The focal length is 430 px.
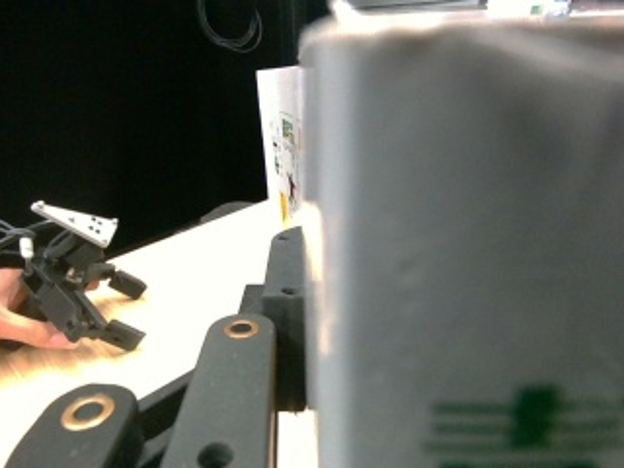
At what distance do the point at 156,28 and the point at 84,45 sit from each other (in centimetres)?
24.3

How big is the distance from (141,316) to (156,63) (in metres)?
1.203

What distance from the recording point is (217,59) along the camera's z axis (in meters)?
1.574

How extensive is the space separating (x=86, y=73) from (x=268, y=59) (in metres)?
0.684

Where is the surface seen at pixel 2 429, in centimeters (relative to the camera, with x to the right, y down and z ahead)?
(-26.0, 16.5, 35.1)

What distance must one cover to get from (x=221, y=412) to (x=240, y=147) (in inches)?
71.22

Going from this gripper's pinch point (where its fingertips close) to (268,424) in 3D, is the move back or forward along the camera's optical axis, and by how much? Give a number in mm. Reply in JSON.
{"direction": "back", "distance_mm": 55}

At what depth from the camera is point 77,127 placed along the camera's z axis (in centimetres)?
131.7

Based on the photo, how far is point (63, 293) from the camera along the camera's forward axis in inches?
15.56

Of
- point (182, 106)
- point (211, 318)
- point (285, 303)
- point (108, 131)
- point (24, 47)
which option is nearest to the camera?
point (285, 303)

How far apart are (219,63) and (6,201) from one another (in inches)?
33.56

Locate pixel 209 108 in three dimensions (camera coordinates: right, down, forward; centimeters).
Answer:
(-39.6, -48.7, 163.2)

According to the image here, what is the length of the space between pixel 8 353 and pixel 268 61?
1499 millimetres

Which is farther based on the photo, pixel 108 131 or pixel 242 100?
pixel 242 100

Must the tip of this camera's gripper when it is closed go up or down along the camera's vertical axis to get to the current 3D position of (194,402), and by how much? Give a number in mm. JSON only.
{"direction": "down", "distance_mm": 18}

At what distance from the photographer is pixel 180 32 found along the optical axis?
144.1cm

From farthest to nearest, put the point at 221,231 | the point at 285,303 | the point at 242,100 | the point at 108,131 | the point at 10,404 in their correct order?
the point at 242,100, the point at 108,131, the point at 221,231, the point at 10,404, the point at 285,303

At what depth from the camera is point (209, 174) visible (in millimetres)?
1757

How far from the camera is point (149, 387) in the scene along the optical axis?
390mm

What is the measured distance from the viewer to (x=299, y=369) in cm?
8.6

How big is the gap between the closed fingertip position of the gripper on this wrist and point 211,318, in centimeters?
39.4

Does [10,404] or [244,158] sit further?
[244,158]

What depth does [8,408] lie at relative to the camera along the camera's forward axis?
37.2cm

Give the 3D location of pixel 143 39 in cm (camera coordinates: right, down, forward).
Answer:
(-54.8, -63.1, 136.4)

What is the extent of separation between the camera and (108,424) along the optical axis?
0.058 metres

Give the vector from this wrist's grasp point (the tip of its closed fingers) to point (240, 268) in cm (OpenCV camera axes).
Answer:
(-10.4, 3.9, 45.8)

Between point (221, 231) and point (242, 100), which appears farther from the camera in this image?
point (242, 100)
